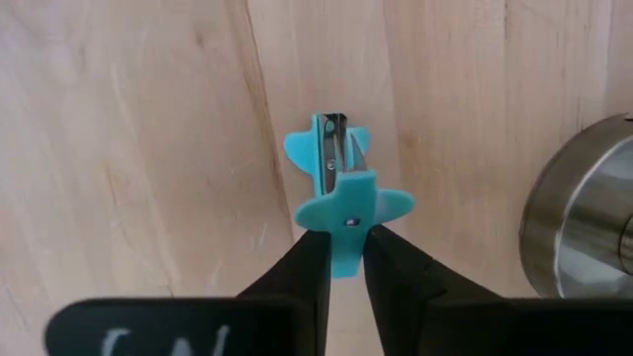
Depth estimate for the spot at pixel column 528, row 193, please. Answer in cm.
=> 14.2
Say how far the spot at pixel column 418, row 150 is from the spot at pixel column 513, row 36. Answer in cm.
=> 5.8
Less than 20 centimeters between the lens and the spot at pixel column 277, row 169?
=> yes
